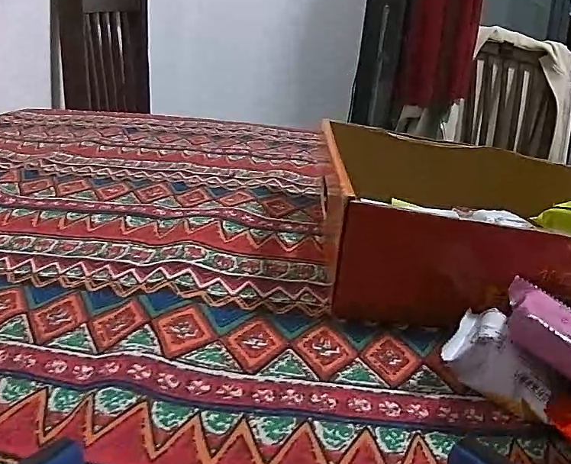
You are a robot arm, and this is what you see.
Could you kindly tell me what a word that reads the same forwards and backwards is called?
A palindrome
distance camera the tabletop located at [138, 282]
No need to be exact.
335 mm.
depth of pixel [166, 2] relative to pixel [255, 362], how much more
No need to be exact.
1234 mm.
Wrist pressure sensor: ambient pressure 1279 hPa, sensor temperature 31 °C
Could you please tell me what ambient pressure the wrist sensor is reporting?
The wrist sensor is reporting an ambient pressure of 1279 hPa.
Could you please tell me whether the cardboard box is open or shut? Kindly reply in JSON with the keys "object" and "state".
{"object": "cardboard box", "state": "open"}
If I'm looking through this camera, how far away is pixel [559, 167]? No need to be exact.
514 mm.
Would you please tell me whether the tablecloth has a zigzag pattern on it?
Yes, the tablecloth has zigzag bands on it.
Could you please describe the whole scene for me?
A table is covered with a colourful patterned cloth, and a cardboard box holding some items stands on the right. A few shiny packets lie in front of the box. Behind the table are wooden chair backs, a pale wall and a red hanging cloth.
